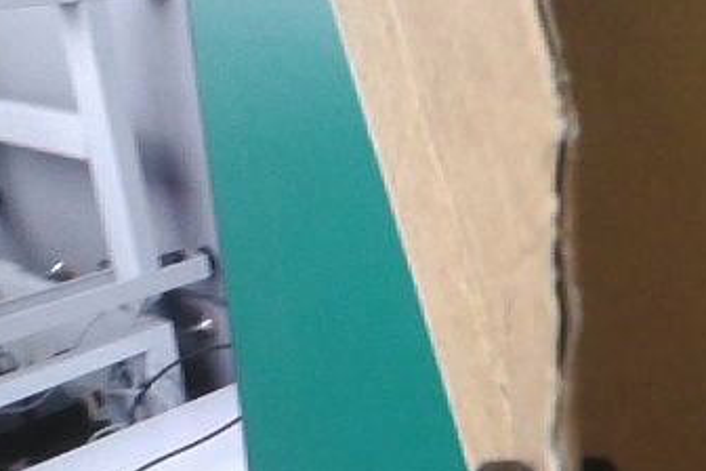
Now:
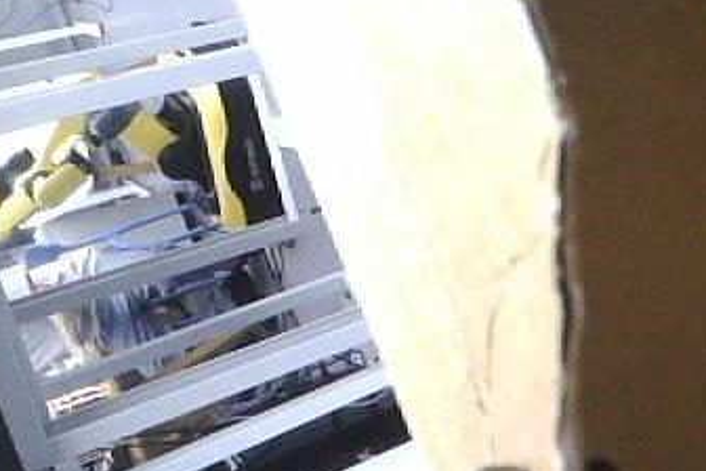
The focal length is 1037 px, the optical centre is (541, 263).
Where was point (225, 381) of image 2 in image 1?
out of view
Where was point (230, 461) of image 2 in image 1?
out of view
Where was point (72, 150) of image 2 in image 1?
out of view
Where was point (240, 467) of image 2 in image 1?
out of view
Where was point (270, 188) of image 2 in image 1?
out of view
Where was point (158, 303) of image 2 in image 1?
out of view
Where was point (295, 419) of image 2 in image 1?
out of view
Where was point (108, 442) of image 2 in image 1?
out of view
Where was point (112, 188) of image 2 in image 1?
out of view
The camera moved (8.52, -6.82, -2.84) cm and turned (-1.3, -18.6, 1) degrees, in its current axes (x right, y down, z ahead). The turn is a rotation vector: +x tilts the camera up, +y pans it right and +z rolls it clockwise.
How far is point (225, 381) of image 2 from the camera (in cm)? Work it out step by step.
Same point in image 1: out of view, so can't triangulate
Depth: about 191.7 cm
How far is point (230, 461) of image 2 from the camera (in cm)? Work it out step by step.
Same point in image 1: out of view, so can't triangulate
Depth: about 216.8 cm
